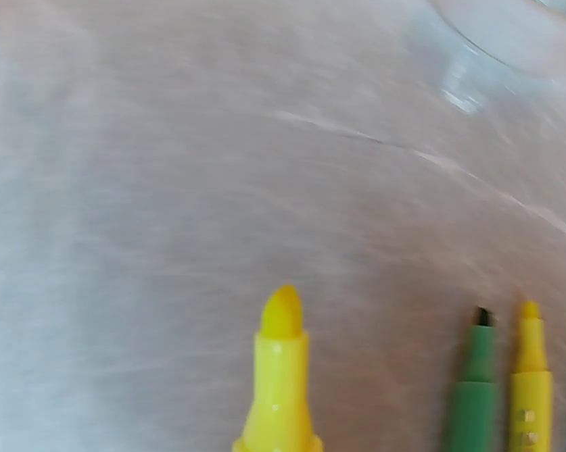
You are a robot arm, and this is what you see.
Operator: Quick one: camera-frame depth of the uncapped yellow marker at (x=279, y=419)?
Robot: ~6.0 cm.
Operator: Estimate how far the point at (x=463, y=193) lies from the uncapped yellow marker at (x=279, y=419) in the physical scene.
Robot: ~13.7 cm.
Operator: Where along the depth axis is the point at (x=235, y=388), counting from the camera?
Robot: ~13.8 cm.
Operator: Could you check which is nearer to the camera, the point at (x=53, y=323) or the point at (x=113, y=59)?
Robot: The point at (x=53, y=323).
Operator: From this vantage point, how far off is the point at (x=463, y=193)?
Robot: ~17.0 cm.
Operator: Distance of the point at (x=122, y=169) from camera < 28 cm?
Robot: Yes.
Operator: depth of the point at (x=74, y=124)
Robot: ~16.8 cm.
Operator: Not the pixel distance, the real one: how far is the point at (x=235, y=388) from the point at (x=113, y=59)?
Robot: ~14.7 cm.
